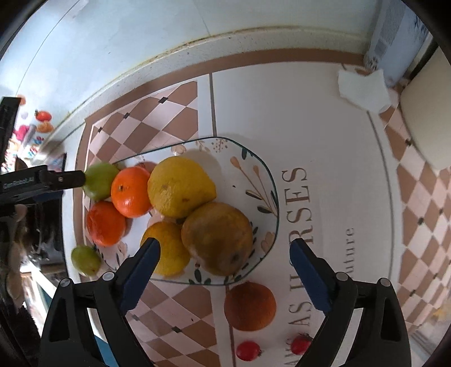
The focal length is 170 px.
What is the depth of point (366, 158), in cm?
16.1
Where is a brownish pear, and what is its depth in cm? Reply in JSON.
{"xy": [217, 238], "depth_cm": 12.3}
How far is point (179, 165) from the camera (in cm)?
14.7
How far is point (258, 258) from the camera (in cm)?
15.4
